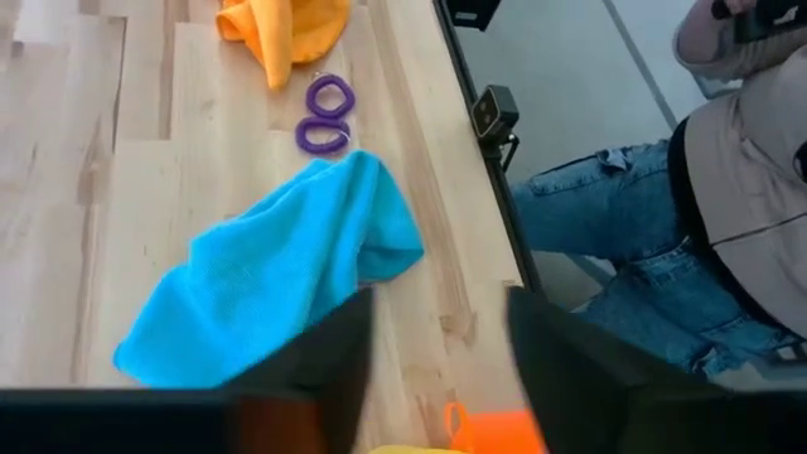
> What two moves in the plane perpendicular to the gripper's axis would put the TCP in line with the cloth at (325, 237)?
Move 2.9 inches left and 2.3 inches down.
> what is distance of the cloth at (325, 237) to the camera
Looks like 12.7 inches.
